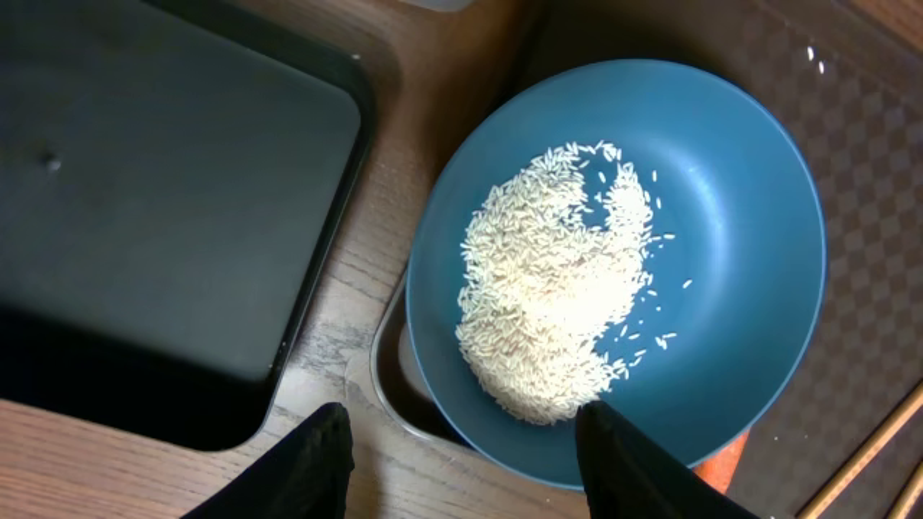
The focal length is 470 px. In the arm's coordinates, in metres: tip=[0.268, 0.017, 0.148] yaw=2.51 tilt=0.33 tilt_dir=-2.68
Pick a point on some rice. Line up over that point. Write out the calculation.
Rice: at (555, 278)
Where the gripper would land: (422, 295)
Gap right in the picture ≈ 0.073 m
Gap up in the picture ≈ -0.001 m
Picture right, in the arm's axes = (cos(yaw), sin(yaw)) = (cos(2.51), sin(2.51)) = (-0.807, 0.590)
Picture up, in the arm's axes = (-sin(yaw), cos(yaw)) = (-0.590, -0.807)
Move = gap right * picture right + gap up * picture up = 0.073 * (-0.807, 0.590) + (-0.001) * (-0.590, -0.807) = (-0.058, 0.044) m
Target = tip + move = (0.268, 0.017) + (-0.058, 0.044) = (0.210, 0.061) m
Length of the move = sqrt((-0.058)^2 + 0.044^2) = 0.073 m
Lined up already (within 0.02 m)? 0.073 >= 0.02, so no
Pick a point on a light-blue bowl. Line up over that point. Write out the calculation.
Light-blue bowl: at (690, 129)
Where the gripper would land: (422, 295)
Gap right in the picture ≈ 0.131 m
Gap up in the picture ≈ 0.076 m
Picture right, in the arm's axes = (cos(yaw), sin(yaw)) = (cos(2.51), sin(2.51)) = (-0.807, 0.590)
Picture up, in the arm's axes = (-sin(yaw), cos(yaw)) = (-0.590, -0.807)
Move = gap right * picture right + gap up * picture up = 0.131 * (-0.807, 0.590) + 0.076 * (-0.590, -0.807) = (-0.151, 0.016) m
Target = tip + move = (0.268, 0.017) + (-0.151, 0.016) = (0.117, 0.033) m
Length of the move = sqrt((-0.151)^2 + 0.016^2) = 0.152 m
Lined up already (within 0.02 m)? 0.152 >= 0.02, so no
